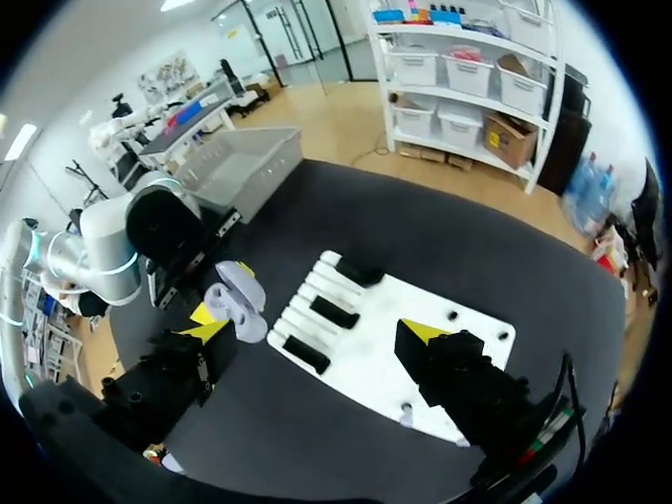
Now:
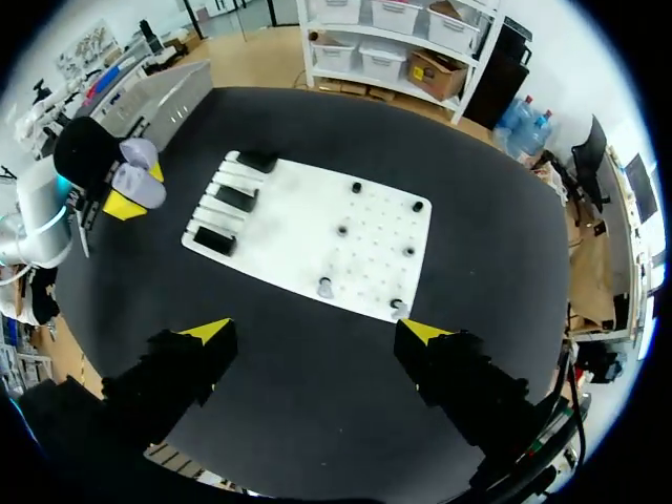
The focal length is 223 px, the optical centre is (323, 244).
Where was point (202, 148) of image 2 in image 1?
[293, 235]
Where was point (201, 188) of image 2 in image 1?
[292, 284]
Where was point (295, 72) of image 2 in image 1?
[376, 133]
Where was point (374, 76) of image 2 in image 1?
[452, 142]
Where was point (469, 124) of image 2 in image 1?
[542, 192]
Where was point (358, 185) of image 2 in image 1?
[455, 314]
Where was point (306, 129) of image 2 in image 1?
[406, 236]
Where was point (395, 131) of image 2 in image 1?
[491, 243]
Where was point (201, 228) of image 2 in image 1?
[291, 337]
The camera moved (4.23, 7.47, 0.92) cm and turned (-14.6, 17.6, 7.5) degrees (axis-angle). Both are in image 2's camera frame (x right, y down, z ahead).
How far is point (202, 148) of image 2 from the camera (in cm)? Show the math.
Same point in image 1: (293, 235)
Lens distortion: too large to triangulate
Depth: about 31.6 cm
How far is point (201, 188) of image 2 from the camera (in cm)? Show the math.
Same point in image 1: (292, 284)
Lens distortion: too large to triangulate
Depth: about 28.9 cm
